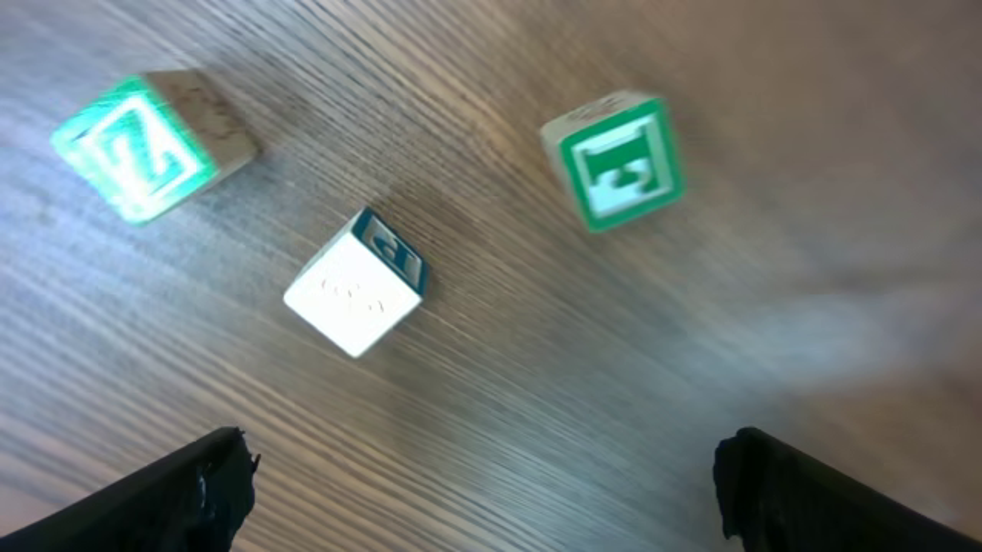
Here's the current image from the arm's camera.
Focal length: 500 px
If a laser pointer's dot moved from the green-faced cube near (608, 143) to the pale whitish block near (356, 290) on a screen displaying this picture, would it travel right or left?
left
If I drag the green-faced cube near (608, 143) straight toward the pale whitish block near (356, 290), which way does it move in the image, right or left?
left
Taking image rows numbered from the bottom, is the row of the pale whitish block near (356, 290) minus the row of the green-faced cube near (608, 143) positive or negative?
negative
